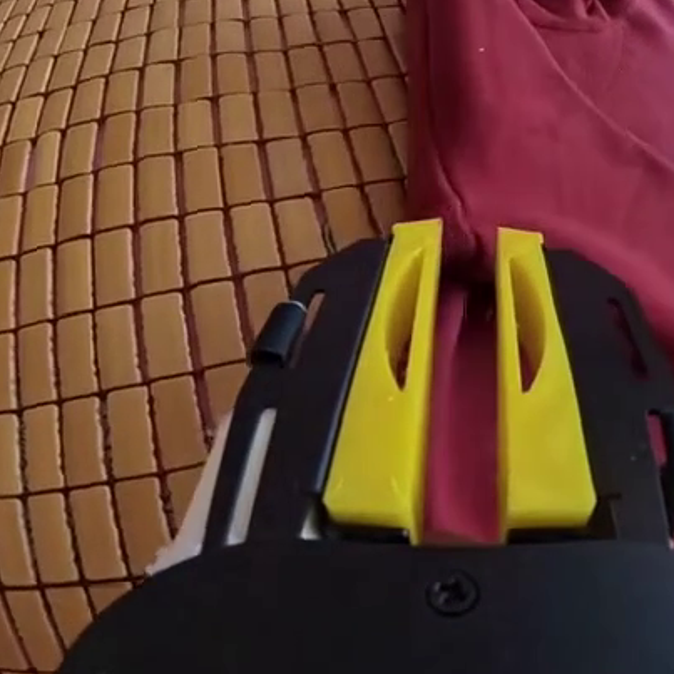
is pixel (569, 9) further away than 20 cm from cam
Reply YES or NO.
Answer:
YES
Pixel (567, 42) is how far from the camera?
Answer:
24.8 cm
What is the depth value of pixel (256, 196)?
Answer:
22.2 cm
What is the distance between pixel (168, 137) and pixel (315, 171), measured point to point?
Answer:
8.4 cm
